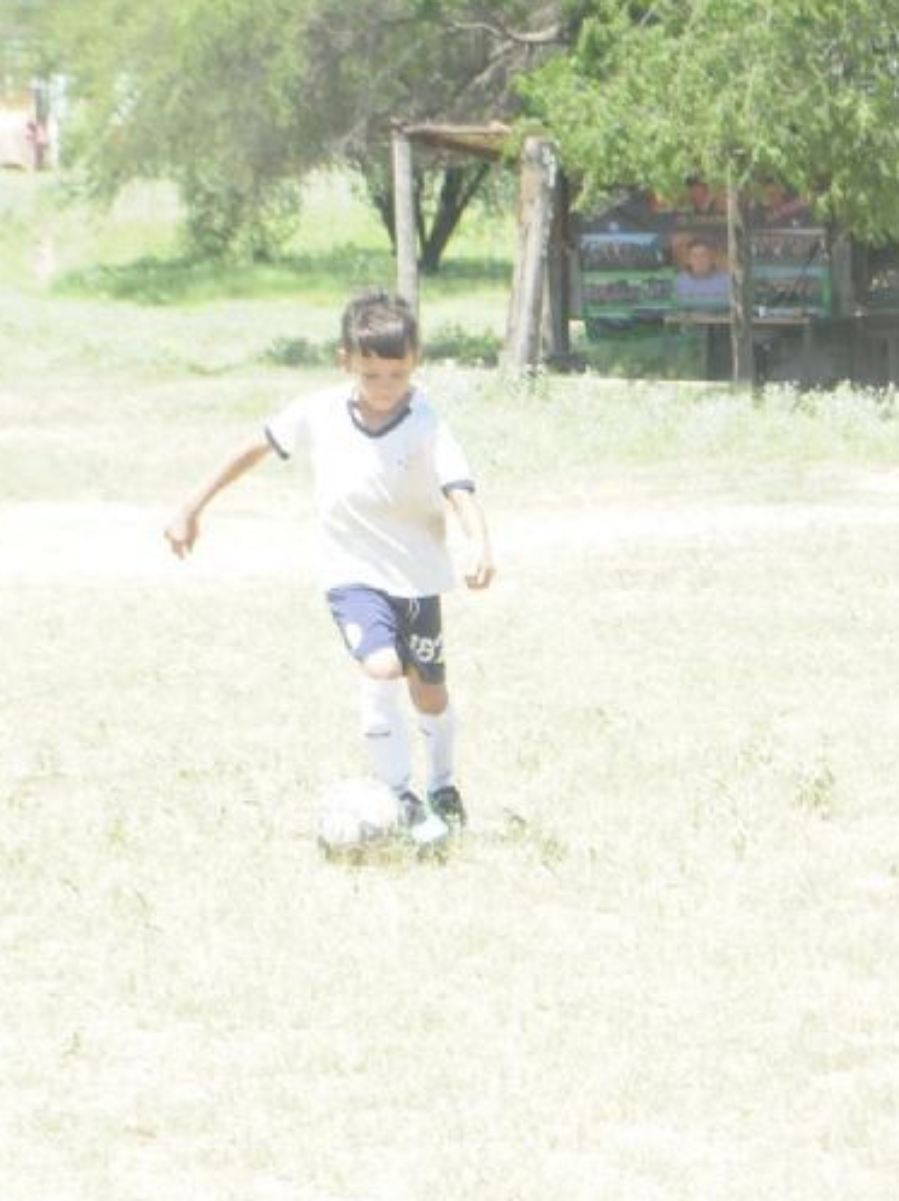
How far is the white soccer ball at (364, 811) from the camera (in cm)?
928.9
